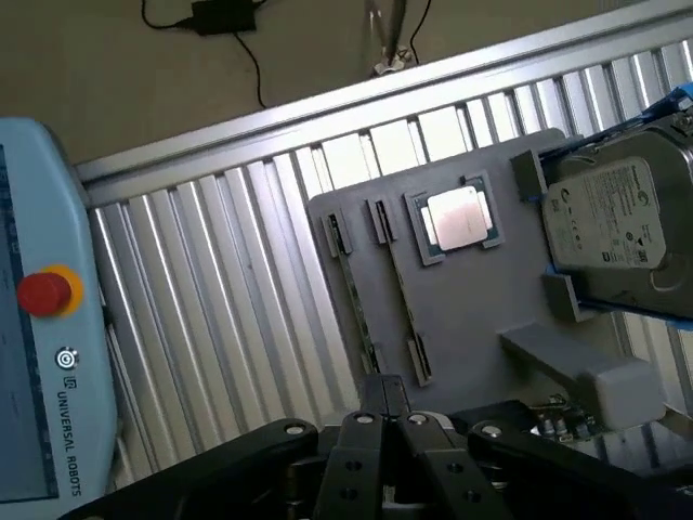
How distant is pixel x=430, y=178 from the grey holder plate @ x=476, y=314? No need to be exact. roughly 11 cm
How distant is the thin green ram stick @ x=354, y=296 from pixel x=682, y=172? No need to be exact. roughly 21 cm
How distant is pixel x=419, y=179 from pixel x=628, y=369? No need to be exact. roughly 19 cm
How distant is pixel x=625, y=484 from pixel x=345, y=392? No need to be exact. roughly 28 cm
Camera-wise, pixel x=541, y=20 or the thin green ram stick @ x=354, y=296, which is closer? The thin green ram stick @ x=354, y=296.
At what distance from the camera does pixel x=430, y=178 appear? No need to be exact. Roughly 33 cm.
